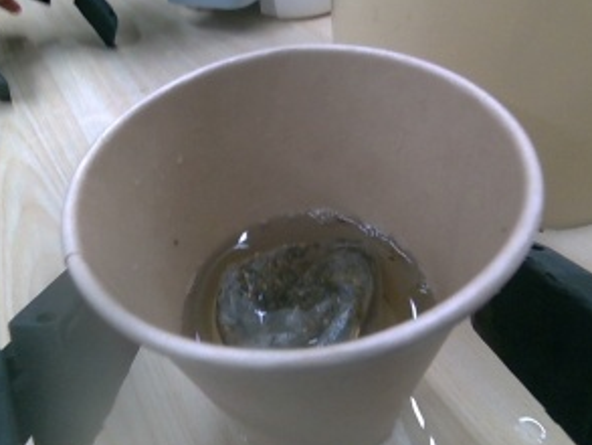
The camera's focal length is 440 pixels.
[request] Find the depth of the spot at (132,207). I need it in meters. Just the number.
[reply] 0.077
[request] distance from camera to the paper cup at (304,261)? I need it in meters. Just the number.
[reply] 0.099
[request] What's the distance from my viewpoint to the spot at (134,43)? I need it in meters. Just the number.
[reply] 0.305
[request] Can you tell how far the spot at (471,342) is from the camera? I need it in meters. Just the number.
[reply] 0.133
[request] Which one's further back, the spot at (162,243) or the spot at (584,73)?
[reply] spot at (584,73)
